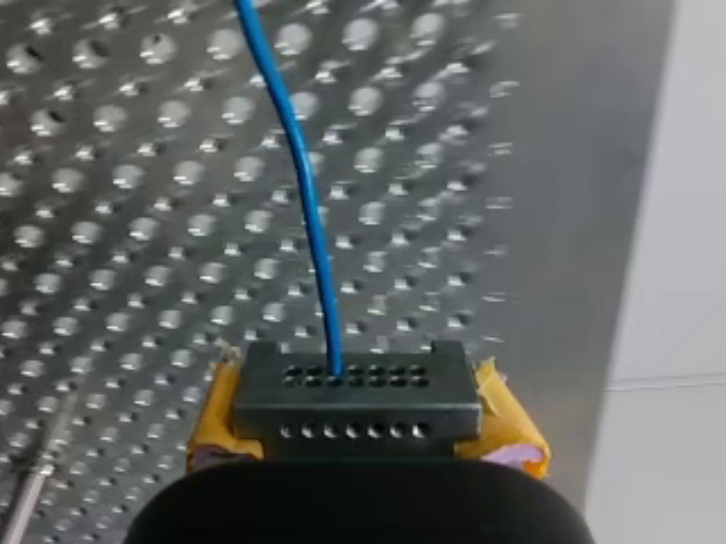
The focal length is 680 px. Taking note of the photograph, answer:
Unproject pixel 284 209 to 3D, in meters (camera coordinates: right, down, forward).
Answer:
(-0.027, -0.021, 0.234)

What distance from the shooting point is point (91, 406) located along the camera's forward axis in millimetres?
283

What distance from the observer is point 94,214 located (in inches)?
9.14

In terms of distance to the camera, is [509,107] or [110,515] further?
[110,515]

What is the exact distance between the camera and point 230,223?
236mm

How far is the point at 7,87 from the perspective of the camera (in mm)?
207

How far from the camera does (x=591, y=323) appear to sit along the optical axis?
267 mm

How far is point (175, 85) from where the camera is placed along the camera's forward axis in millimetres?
209

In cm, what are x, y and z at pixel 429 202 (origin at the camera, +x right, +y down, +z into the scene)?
(2.3, -2.4, 23.5)

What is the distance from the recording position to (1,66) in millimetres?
204

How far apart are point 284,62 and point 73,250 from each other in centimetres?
10.2

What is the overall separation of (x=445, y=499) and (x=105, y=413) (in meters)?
0.24

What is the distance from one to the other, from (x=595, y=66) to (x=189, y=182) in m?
0.13

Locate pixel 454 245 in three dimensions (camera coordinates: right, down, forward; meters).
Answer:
(0.033, -0.009, 0.245)

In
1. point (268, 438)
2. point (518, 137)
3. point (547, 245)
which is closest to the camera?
point (268, 438)

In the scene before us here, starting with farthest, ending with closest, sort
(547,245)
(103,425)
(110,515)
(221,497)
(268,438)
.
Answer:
(110,515) → (103,425) → (547,245) → (268,438) → (221,497)

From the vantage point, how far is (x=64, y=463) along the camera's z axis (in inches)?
11.85

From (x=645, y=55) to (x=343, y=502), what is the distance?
18.4cm

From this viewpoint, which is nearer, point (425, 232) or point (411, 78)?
point (411, 78)

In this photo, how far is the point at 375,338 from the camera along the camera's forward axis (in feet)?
0.88

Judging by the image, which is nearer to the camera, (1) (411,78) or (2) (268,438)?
(2) (268,438)

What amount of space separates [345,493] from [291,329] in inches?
7.37

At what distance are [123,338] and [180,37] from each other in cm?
12.0
